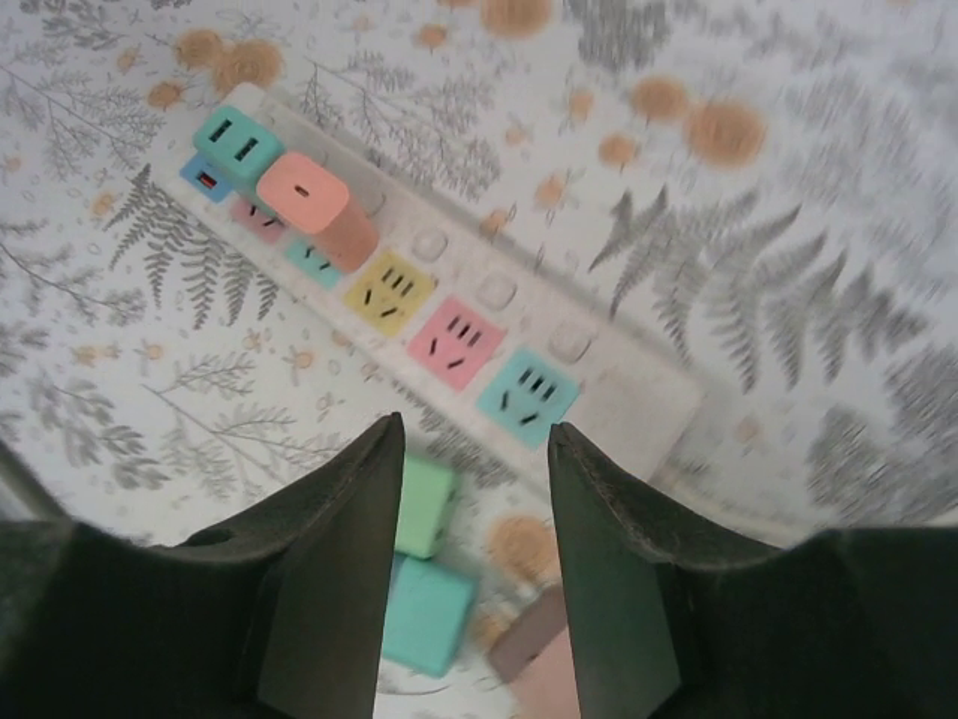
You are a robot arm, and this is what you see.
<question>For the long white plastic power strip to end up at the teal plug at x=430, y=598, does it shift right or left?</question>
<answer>left</answer>
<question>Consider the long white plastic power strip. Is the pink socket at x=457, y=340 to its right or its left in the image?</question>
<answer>left</answer>
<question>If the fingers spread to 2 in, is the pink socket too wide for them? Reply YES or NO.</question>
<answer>NO</answer>
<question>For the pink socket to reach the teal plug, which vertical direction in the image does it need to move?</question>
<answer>down</answer>
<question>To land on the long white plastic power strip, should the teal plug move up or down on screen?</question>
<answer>up</answer>
